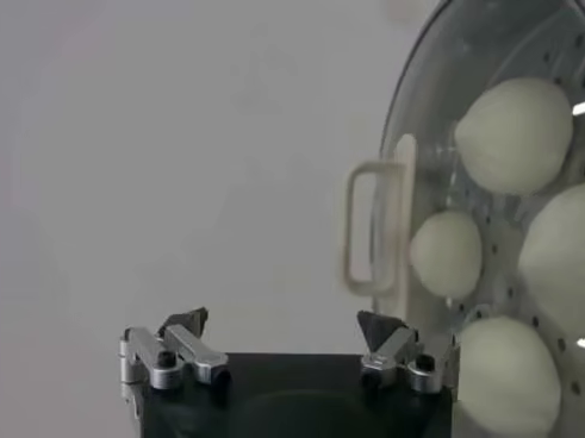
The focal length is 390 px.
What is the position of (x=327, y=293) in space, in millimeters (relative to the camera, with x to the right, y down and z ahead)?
(47, 104, 549)

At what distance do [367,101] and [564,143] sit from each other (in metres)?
0.34

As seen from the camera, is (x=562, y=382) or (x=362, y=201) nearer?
(x=562, y=382)

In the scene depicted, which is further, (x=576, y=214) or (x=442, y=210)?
(x=442, y=210)

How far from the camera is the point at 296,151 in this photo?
0.54m

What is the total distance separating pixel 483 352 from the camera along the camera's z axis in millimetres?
249

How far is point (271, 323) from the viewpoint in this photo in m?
0.54

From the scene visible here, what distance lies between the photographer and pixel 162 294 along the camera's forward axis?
1.739 feet

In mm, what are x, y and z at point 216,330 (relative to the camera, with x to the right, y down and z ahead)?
(-106, 154, 535)

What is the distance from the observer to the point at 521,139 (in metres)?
0.24

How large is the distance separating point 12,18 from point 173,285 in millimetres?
387

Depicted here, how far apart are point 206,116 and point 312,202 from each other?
188 millimetres

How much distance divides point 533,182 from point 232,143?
376 millimetres

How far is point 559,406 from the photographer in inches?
8.74

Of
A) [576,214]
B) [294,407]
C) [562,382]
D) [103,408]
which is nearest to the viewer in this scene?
[294,407]

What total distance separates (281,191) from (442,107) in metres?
0.26

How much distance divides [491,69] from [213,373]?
29.0 centimetres

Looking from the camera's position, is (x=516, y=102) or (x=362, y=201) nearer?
(x=516, y=102)

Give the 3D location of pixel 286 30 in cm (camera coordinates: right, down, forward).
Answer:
(-0.9, -26.1, 54.2)

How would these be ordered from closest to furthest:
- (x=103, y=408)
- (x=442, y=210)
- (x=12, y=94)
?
(x=442, y=210) → (x=12, y=94) → (x=103, y=408)

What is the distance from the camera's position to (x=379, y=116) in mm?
552

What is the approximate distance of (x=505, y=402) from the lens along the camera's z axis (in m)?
0.23

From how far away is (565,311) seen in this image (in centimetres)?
18.8
